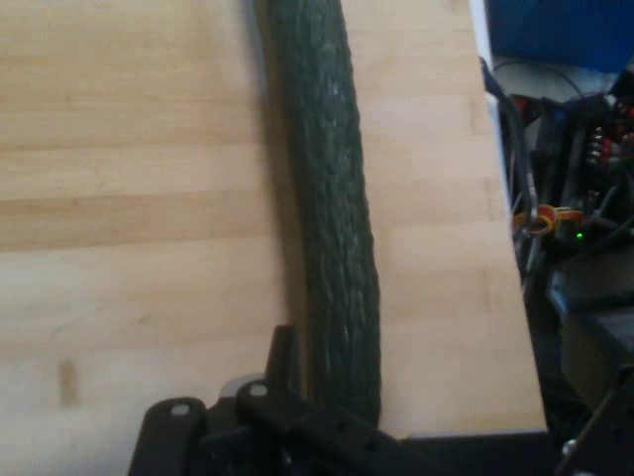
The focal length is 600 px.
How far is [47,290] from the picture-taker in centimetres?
27.5

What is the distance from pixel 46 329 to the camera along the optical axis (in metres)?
0.272

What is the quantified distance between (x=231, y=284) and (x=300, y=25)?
131mm

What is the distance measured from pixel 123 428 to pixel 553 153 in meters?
0.563

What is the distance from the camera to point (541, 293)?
2.230ft

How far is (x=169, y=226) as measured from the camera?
292 mm

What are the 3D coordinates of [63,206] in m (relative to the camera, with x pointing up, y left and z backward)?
(0.014, 0.119, -0.284)

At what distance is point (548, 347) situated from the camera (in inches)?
26.53

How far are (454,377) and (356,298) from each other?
0.251 feet

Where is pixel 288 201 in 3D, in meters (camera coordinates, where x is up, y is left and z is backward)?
(0.018, 0.015, -0.307)

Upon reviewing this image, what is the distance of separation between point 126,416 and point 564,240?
50.7 centimetres

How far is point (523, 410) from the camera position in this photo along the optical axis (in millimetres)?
308

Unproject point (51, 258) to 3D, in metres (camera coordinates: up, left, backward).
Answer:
(-0.010, 0.123, -0.278)

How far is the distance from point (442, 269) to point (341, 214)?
0.073 metres

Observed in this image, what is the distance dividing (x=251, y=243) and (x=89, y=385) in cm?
9.8

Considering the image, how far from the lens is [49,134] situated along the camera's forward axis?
29.0 cm

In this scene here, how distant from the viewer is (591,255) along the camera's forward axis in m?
0.629

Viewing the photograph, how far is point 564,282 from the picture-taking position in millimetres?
658
